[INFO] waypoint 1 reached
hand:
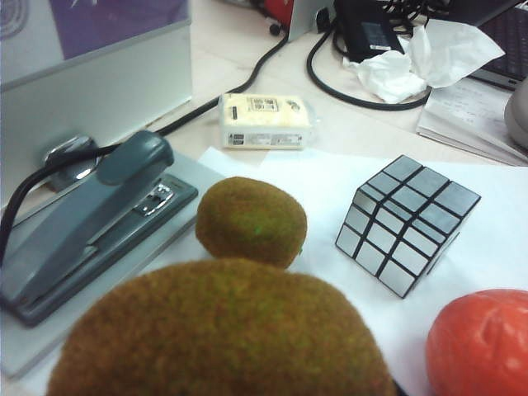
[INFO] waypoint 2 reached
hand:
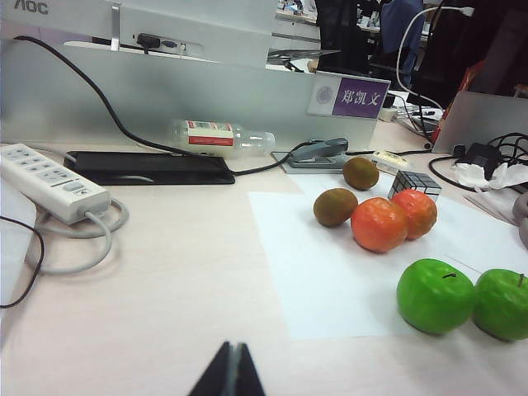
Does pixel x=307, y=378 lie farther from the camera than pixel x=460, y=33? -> Nope.
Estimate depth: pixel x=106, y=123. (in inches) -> 26.2 in.
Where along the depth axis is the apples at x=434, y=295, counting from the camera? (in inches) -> 15.4 in.
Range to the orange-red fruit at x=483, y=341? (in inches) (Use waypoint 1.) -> 6.3 in.
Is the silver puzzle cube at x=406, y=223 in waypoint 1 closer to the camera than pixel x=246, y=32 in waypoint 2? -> Yep.
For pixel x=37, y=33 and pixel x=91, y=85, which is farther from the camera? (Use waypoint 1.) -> Pixel x=91, y=85.
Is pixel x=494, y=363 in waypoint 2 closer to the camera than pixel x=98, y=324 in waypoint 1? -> Nope.
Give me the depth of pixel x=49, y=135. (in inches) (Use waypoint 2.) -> 25.3 in.
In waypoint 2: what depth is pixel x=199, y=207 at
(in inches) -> 22.1 in.
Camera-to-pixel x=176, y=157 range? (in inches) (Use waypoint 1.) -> 12.4 in.
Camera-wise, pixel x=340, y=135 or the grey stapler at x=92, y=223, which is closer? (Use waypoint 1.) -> The grey stapler at x=92, y=223.
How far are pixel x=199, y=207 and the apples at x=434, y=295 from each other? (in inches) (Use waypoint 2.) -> 13.3 in.
